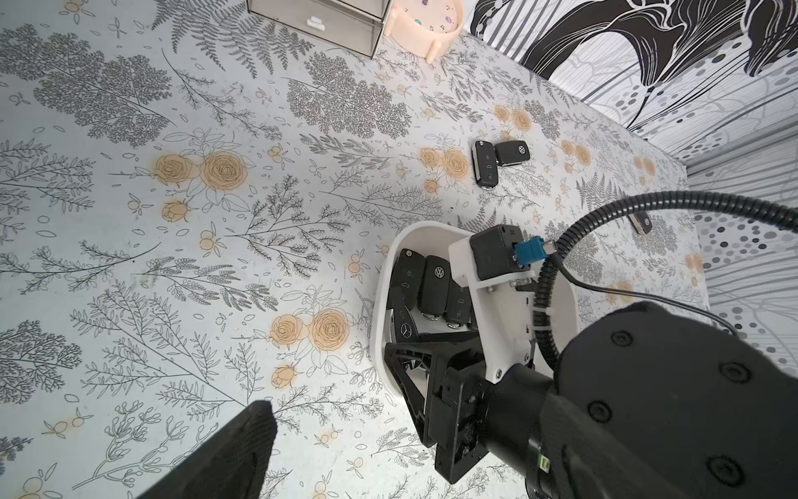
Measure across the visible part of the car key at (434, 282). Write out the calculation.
Physical size ≈ 6.9 cm
Opposite edges: (429, 319), (439, 257)
Size in the image = √((439 - 429)² + (319 - 257)²) = 63 px
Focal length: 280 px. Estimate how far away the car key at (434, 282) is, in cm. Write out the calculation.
Depth = focal length × physical size / size in the image = 280 × 6.9 / 63 = 30.7 cm
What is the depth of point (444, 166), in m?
0.391
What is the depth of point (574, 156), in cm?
50.8
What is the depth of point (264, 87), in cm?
31.6
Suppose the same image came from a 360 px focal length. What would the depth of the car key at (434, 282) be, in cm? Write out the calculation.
Depth = focal length × physical size / size in the image = 360 × 6.9 / 63 = 39.4 cm
